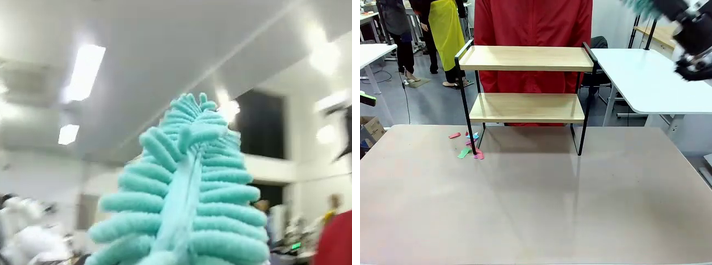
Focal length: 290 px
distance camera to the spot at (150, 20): 1.87 metres
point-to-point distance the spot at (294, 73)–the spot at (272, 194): 3.13 metres
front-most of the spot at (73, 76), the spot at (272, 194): the spot at (73, 76)
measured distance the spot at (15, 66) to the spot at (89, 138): 2.33 metres
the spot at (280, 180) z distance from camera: 7.18 metres
